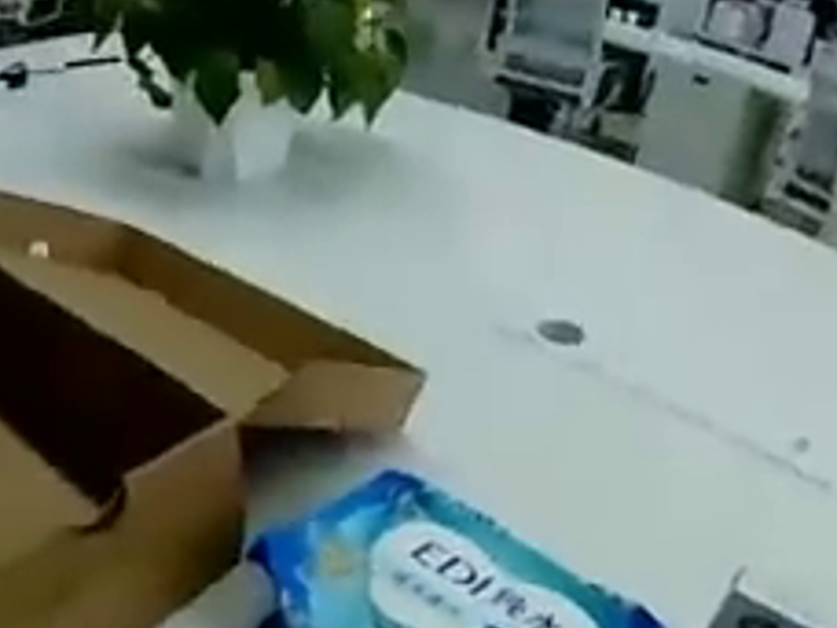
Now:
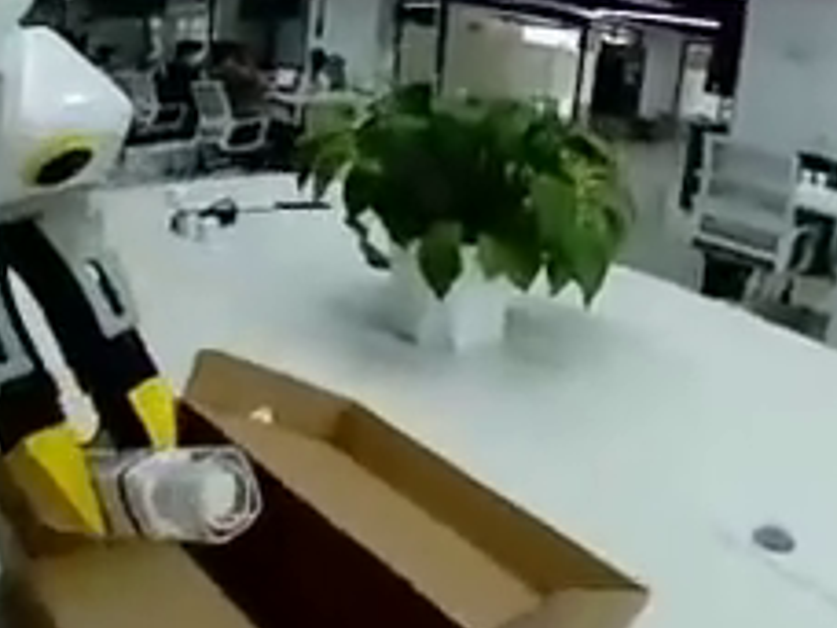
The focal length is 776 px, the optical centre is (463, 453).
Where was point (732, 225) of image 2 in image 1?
[537, 62]
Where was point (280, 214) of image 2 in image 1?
[72, 73]
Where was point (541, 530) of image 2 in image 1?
[315, 326]
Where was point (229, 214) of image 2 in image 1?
[19, 77]
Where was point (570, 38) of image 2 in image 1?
out of view
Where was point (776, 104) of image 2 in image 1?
out of view
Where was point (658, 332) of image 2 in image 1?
[449, 151]
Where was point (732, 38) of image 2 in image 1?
out of view
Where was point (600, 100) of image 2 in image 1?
out of view
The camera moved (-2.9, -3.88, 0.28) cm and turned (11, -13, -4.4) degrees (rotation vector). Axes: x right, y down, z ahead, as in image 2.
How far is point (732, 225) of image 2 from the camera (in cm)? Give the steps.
Match in image 1: (537, 62)
Lens distortion: too large to triangulate
Depth by eye ~ 323.3 cm
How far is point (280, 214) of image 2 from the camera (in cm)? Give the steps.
Match in image 1: (72, 73)
Lens distortion: too large to triangulate
Depth by eye ~ 144.6 cm
